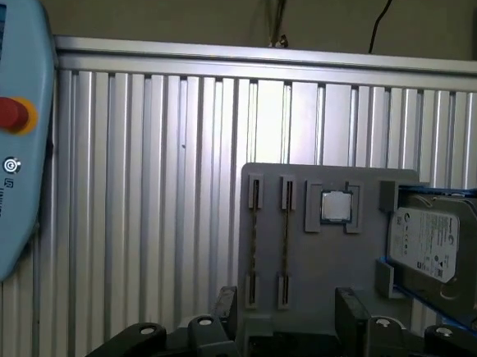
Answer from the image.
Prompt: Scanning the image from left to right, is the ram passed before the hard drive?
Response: yes

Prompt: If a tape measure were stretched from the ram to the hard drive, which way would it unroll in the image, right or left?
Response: right

